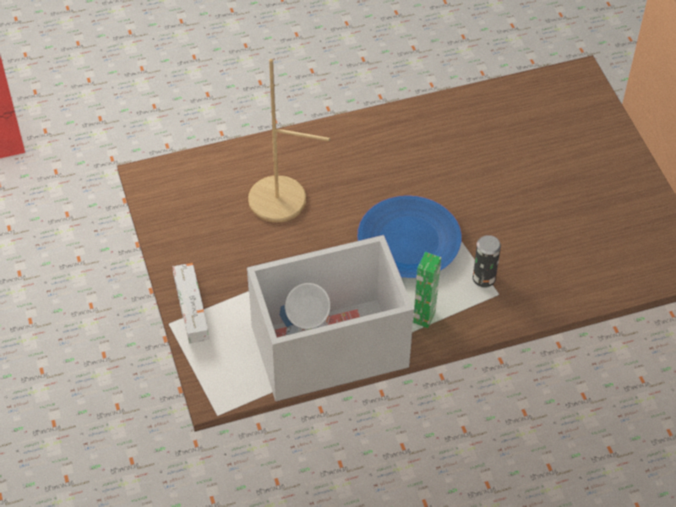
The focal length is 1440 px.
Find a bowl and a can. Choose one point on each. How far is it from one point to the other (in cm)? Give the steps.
Bowl: at (308, 305), depth ~ 304.0 cm
Can: at (486, 261), depth ~ 316.9 cm
Offset in the image plane ~ 40.0 cm
Depth offset = 316.9 - 304.0 = 12.9 cm
Total distance = sqrt(offset in the image plane**2 + depth offset**2) = sqrt(40.0**2 + 12.9**2) = 42.0 cm
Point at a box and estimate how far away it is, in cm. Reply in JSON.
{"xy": [427, 289], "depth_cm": 307.3}
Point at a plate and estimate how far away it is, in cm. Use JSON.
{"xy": [412, 231], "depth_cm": 334.4}
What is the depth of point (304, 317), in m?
3.038
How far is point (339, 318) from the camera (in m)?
3.173
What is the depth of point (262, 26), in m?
4.882
